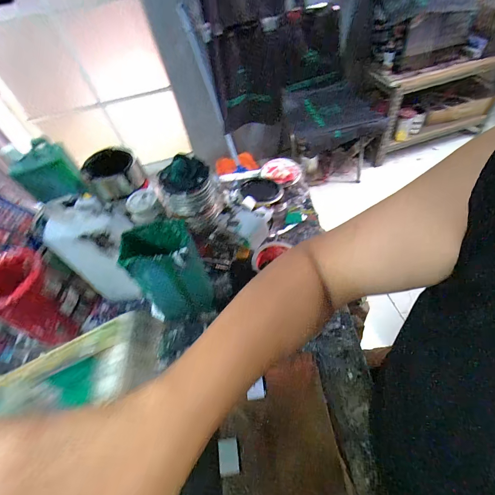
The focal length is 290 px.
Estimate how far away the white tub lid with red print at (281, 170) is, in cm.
76.4
